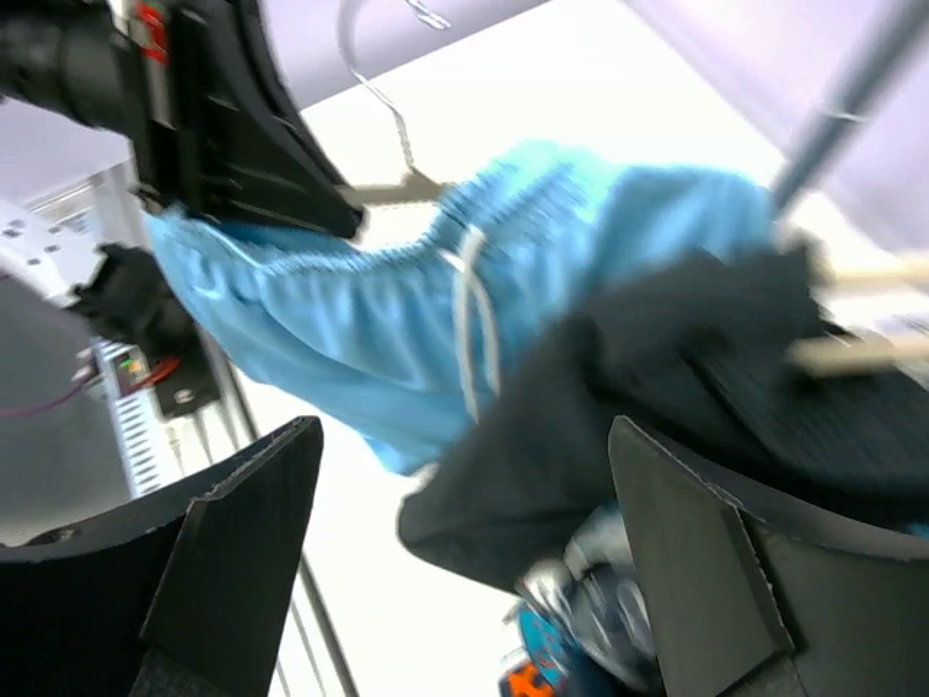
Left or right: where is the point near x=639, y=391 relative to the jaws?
Right.
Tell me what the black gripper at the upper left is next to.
The light blue fabric
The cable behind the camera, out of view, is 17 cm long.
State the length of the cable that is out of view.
The cable is 17 cm long.
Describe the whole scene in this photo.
Clothing or fabric items, including a light blue one with a pale drawstring and a dark one, are in front of a bright white surface. A black robotic gripper reaches in from the upper left and touches the blue fabric, while two dark gripper fingers show at the bottom. The view is tilted and partly blurred.
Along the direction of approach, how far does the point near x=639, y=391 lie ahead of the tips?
4.6 cm.
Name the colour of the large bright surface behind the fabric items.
White
